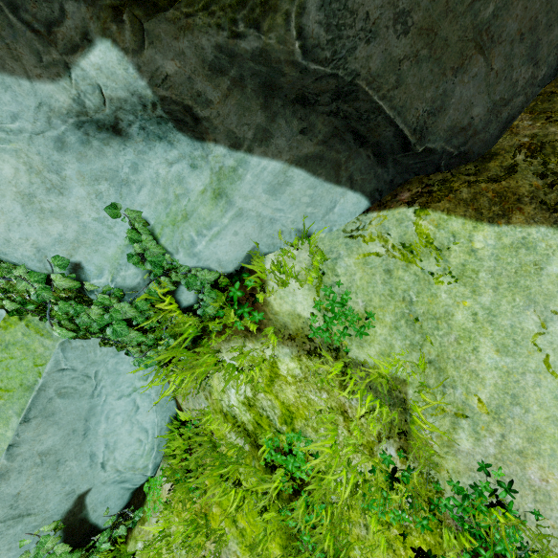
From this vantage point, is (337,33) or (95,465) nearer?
(337,33)

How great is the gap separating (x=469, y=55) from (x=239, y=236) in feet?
7.40

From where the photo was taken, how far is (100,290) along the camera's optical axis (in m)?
2.86

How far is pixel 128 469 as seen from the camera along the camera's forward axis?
4186mm

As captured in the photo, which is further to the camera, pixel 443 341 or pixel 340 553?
pixel 340 553

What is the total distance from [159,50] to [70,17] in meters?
0.52

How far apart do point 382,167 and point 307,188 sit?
2.47ft

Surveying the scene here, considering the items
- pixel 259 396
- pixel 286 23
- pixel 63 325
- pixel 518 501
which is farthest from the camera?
pixel 259 396

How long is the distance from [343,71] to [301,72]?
0.91 feet

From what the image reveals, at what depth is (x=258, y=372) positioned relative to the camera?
3.02m

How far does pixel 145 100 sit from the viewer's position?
221cm

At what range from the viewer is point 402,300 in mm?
2728

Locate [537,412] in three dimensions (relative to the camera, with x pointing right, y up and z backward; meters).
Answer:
(1.93, -1.00, -2.29)

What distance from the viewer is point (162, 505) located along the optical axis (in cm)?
403

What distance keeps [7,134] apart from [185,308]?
6.44ft

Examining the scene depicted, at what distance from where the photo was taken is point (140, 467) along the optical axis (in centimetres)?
423

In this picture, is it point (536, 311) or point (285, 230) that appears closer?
point (536, 311)

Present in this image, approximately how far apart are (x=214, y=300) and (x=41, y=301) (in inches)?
56.9

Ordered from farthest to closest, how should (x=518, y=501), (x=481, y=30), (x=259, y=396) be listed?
(x=259, y=396)
(x=518, y=501)
(x=481, y=30)

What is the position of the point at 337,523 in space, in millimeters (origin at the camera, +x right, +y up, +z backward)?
(538, -2249, -2811)

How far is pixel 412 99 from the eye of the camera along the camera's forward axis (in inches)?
89.3

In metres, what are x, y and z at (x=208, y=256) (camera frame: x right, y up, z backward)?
(-0.70, 0.22, -3.03)

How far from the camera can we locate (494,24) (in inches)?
83.8
